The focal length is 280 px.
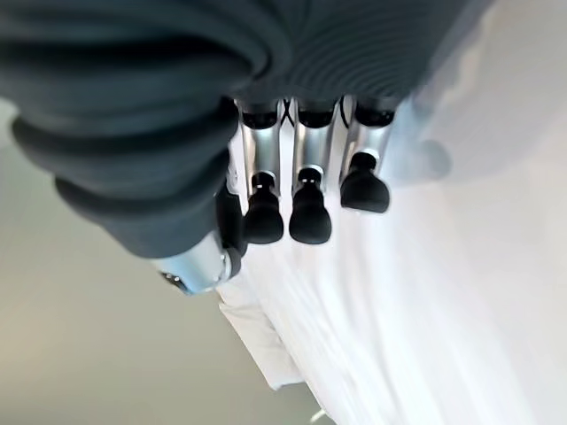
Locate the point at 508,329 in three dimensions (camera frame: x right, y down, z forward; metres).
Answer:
(0.106, 0.046, 0.124)

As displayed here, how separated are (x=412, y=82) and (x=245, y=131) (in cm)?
6.4

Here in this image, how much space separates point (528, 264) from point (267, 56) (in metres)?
0.116

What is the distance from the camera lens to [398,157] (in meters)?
0.128

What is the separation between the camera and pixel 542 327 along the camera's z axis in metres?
0.110

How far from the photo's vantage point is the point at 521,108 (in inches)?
3.21

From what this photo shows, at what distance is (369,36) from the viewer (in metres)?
0.062

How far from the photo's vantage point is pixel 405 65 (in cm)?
7.4

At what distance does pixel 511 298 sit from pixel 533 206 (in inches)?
1.79

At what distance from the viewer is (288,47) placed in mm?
59

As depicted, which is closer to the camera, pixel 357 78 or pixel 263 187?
pixel 357 78

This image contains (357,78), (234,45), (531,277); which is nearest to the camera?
(234,45)

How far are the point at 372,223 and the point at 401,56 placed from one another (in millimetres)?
112

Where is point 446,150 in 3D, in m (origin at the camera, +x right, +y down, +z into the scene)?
(0.067, -0.029, 0.108)

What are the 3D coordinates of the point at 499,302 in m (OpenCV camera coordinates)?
(0.099, 0.033, 0.121)

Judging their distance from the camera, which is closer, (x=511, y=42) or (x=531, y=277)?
(x=511, y=42)

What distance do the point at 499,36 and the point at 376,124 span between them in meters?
0.038

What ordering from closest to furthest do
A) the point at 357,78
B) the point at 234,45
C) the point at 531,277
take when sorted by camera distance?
the point at 234,45, the point at 357,78, the point at 531,277

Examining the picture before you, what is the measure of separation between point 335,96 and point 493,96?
50mm

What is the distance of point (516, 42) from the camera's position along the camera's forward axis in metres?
0.075

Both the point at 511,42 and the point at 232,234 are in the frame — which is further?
the point at 232,234

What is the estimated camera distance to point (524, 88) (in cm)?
7.9

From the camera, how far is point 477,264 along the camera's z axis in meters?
0.121
